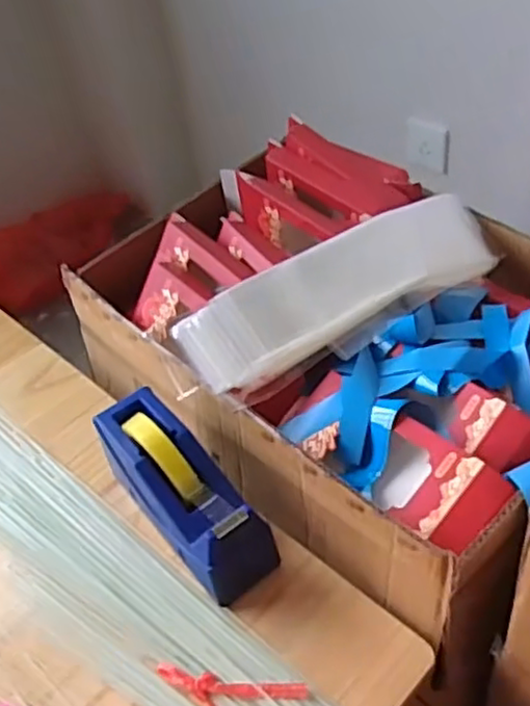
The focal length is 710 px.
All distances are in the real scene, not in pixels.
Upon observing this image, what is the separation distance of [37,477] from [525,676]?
1.671ft

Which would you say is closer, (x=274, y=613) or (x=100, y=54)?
(x=274, y=613)

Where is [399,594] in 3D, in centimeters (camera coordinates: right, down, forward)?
(11.5, 20.6, 59.6)

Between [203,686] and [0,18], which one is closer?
[203,686]

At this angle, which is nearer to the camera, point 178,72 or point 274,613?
point 274,613

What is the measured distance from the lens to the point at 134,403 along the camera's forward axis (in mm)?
687

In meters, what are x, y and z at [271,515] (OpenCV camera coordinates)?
(0.007, 0.163, 0.708)

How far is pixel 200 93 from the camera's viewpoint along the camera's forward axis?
1751mm

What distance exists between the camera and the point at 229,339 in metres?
0.690

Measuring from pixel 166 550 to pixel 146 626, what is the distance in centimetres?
8.1

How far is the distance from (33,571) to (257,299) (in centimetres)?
34.0

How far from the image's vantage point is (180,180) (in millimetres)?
1894

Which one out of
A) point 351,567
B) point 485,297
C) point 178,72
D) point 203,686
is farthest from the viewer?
point 178,72

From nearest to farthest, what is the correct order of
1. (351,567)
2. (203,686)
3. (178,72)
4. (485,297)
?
(203,686), (351,567), (485,297), (178,72)

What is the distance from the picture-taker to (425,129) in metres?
1.331

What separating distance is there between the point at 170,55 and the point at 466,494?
1.466 m

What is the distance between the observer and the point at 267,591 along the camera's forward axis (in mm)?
630

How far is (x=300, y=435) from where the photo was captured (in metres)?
0.667

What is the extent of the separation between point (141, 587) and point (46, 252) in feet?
4.132

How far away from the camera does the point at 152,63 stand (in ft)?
5.710

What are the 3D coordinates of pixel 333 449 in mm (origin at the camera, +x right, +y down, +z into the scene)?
(63, 89, 648)

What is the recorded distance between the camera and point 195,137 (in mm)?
1826

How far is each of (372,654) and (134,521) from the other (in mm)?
267
